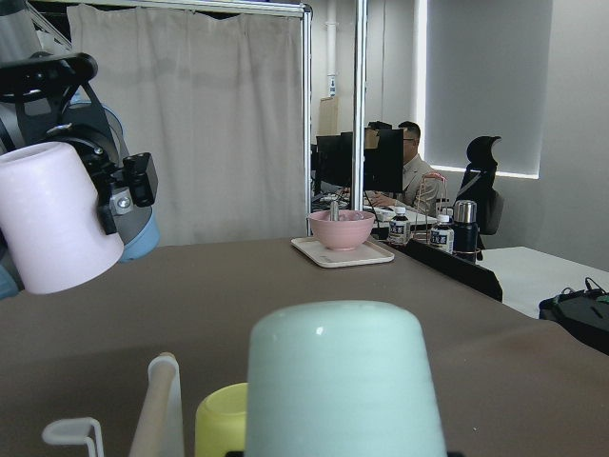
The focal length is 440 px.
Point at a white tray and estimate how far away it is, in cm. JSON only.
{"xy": [368, 252], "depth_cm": 124.8}
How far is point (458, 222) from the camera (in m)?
1.227
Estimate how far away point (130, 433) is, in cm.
49.4
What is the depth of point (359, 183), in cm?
148.3
